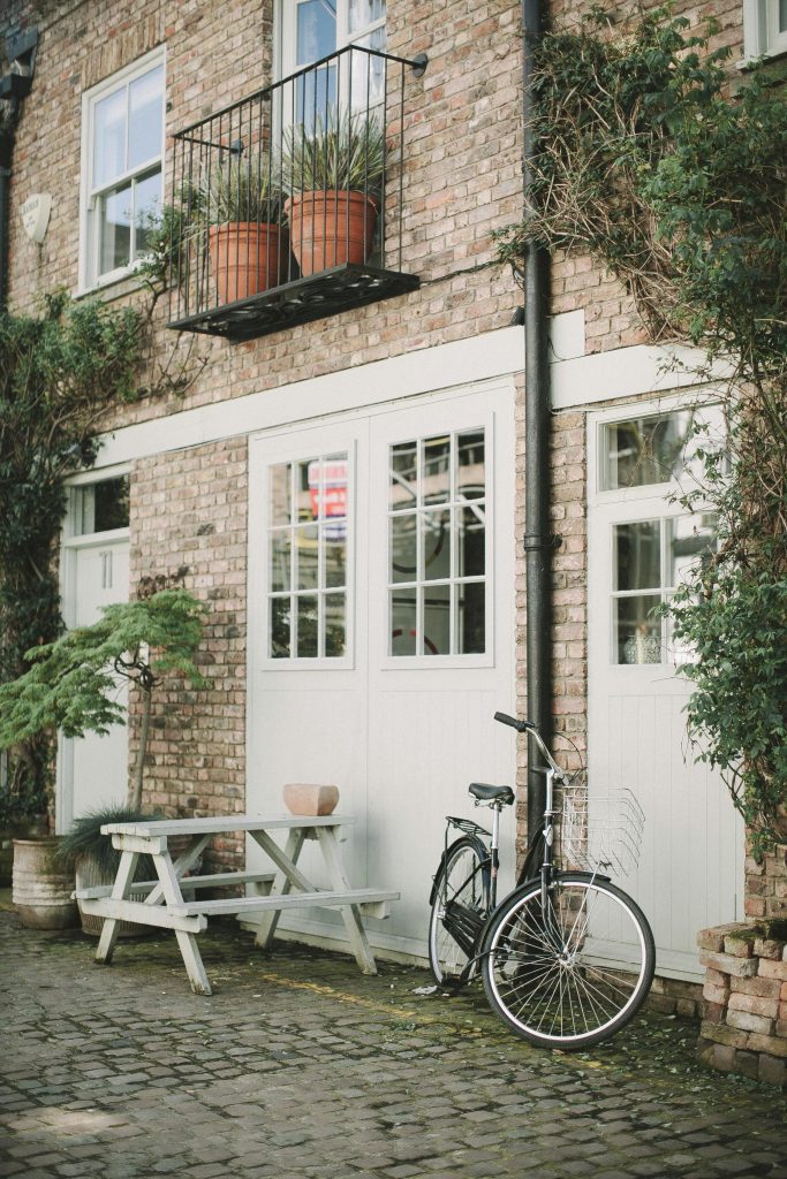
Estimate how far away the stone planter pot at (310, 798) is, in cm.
718.8
